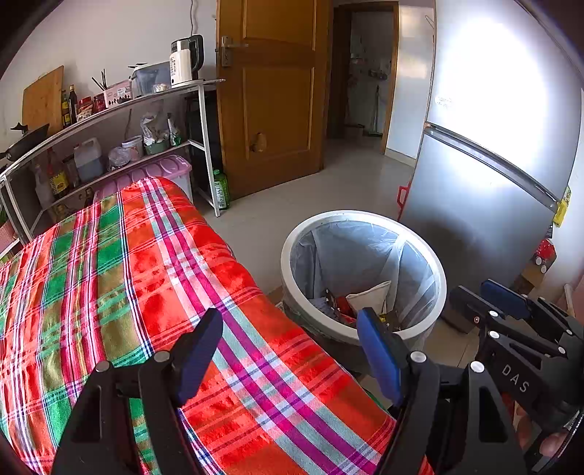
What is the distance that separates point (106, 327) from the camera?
0.509 feet

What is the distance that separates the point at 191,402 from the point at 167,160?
1.26 meters

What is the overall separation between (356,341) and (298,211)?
109.8 centimetres

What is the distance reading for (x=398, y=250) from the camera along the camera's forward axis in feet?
1.20

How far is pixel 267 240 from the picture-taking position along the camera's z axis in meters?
1.07

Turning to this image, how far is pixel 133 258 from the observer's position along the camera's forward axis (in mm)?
224

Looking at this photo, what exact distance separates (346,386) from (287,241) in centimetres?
21.6

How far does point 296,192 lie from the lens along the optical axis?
142.6cm

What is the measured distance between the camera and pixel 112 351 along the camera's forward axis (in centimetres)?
14.0

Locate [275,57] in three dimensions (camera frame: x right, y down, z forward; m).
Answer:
(-0.074, -1.076, 0.904)

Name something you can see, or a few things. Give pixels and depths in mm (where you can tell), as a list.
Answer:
- bin (363, 278): 424 mm
- plaid desk (120, 278): 201 mm
- fridge (485, 175)
- pale pouch (371, 298): 371 mm

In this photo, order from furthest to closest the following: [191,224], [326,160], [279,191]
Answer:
[326,160], [279,191], [191,224]

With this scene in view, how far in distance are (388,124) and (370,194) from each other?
1.25 metres

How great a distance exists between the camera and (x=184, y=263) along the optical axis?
221 mm

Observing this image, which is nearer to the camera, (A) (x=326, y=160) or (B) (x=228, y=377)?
(B) (x=228, y=377)

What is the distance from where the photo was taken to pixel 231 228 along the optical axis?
1132 mm

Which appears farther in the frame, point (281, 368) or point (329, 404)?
point (281, 368)

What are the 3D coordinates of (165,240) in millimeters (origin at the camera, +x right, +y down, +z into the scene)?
(-154, -14, 250)
